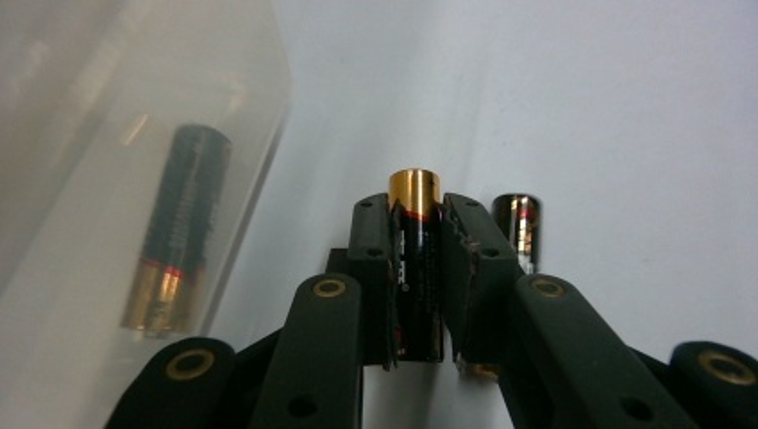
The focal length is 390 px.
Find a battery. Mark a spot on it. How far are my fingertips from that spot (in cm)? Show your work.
Where the fingertips would meet: pixel (411, 240), depth ≈ 11.4 cm
Battery: pixel (413, 183), depth ≈ 9.7 cm
Forward = object depth - fingertip depth = 9.7 - 11.4 = -1.7 cm
Right of the fingertips ≈ -0.1 cm
Down from the fingertips ≈ -1.5 cm
Straight-line distance = sqrt(forward^2 + right^2 + down^2) = sqrt((-1.7)^2 + (-0.1)^2 + (-1.5)^2) = 2.3 cm
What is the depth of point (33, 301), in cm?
11.7
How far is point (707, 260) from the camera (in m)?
0.113
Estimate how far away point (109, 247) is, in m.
0.122
